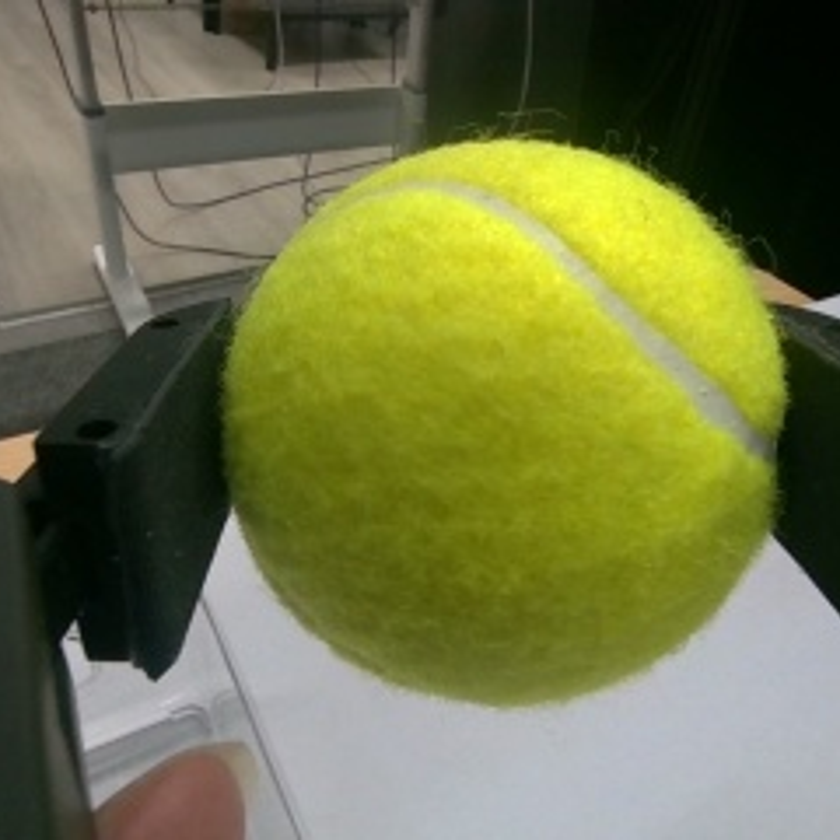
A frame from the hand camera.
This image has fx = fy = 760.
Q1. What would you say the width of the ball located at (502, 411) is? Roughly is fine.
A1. 7 centimetres

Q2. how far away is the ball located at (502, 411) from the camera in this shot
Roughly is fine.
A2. 8 centimetres

